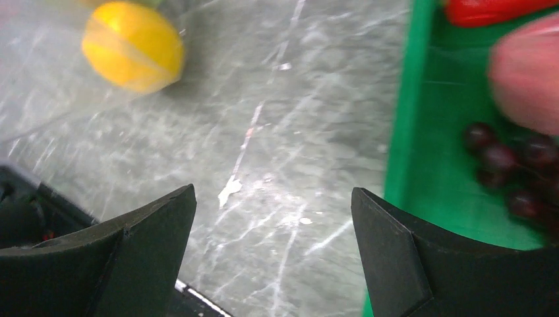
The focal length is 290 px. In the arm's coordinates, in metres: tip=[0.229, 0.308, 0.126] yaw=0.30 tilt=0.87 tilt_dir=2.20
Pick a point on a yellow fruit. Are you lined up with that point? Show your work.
Yellow fruit: pixel (132, 49)
Where the gripper would land if lowered vertically: (324, 170)
Gap right in the picture ≈ -0.140 m
Gap up in the picture ≈ 0.101 m
Picture right, in the arm's axes = (cos(yaw), sin(yaw)) = (cos(0.30), sin(0.30)) = (0.955, 0.296)
Picture up, in the arm's axes = (-sin(yaw), cos(yaw)) = (-0.296, 0.955)
Move = gap right × picture right + gap up × picture up = -0.140 × (0.955, 0.296) + 0.101 × (-0.296, 0.955) = (-0.164, 0.055) m
New position = tip + move = (0.229, 0.308) + (-0.164, 0.055) = (0.065, 0.363) m
Distance to move = √((-0.164)² + 0.055²) = 0.173 m
Lined up (within 0.02 m)? 0.173 ≥ 0.02, so no
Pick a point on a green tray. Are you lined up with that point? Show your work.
Green tray: pixel (432, 187)
Where the gripper would land if lowered vertically: (324, 170)
Gap right in the picture ≈ 0.088 m
Gap up in the picture ≈ -0.010 m
Picture right, in the arm's axes = (cos(yaw), sin(yaw)) = (cos(0.30), sin(0.30)) = (0.955, 0.296)
Picture up, in the arm's axes = (-sin(yaw), cos(yaw)) = (-0.296, 0.955)
Move = gap right × picture right + gap up × picture up = 0.088 × (0.955, 0.296) + (-0.010) × (-0.296, 0.955) = (0.087, 0.016) m
New position = tip + move = (0.229, 0.308) + (0.087, 0.016) = (0.316, 0.324) m
Distance to move = √(0.087² + 0.016²) = 0.088 m
Lined up (within 0.02 m)? 0.088 ≥ 0.02, so no
